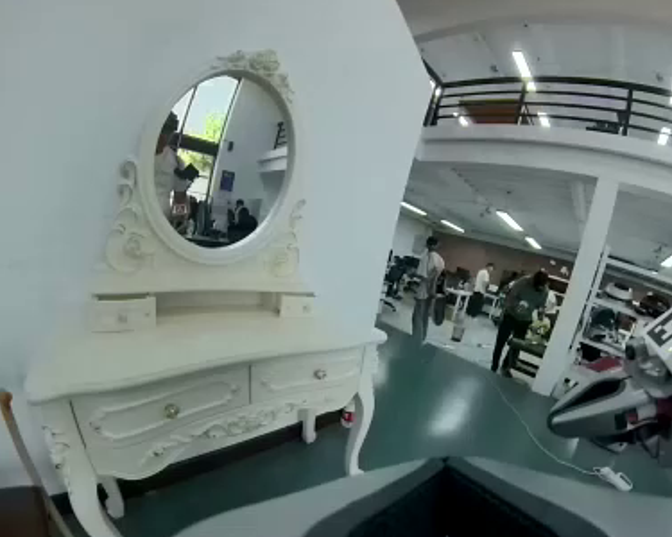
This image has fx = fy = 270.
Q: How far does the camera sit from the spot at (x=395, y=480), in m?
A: 0.07 meters
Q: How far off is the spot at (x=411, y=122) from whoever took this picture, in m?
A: 1.46 meters
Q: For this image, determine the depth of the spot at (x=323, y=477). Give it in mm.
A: 1084 millimeters
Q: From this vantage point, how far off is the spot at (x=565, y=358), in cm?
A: 196 centimeters
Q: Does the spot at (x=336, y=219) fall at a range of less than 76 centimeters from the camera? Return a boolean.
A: false
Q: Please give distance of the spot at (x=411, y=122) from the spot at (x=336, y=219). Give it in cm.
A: 73 centimeters
